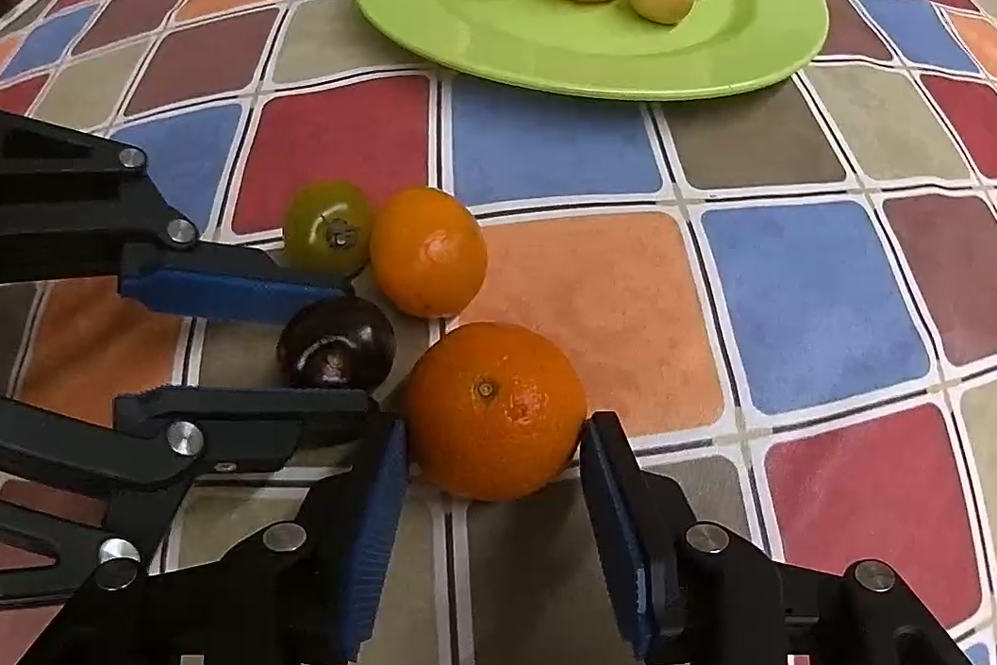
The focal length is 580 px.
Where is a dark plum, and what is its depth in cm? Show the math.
Pixel: (336, 344)
Endpoints: (280, 336), (395, 348)
Span in pixels = sqrt((395 - 280)**2 + (348 - 336)**2) = 116 px
Physical span ~ 2.8 cm
Distance = focal length * physical span / span in pixels = 580 * 2.8 / 116 = 14.0 cm
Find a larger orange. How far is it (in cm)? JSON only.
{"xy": [496, 410], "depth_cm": 10.9}
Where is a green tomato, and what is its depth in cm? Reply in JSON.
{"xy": [326, 226], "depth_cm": 14.8}
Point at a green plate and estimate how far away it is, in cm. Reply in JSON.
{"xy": [760, 38], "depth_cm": 20.5}
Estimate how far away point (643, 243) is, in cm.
16.9
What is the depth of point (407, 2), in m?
0.219
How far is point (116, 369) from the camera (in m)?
0.150
